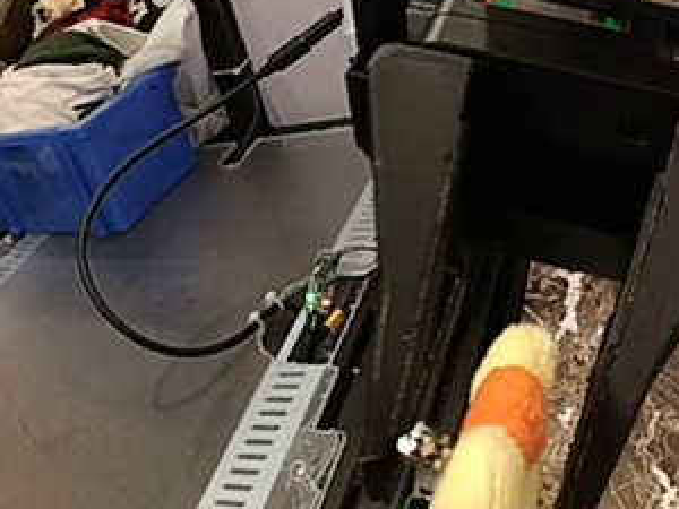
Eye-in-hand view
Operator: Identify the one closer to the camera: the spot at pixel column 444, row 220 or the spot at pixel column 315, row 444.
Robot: The spot at pixel column 444, row 220
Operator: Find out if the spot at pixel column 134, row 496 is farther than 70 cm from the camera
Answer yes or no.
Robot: No
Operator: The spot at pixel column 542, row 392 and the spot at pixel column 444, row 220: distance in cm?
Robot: 3.7 cm
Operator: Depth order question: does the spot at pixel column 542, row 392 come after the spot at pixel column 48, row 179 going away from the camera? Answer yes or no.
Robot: No
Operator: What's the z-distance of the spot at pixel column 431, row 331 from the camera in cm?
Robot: 13.1 cm
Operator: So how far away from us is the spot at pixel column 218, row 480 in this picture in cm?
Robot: 40.5 cm
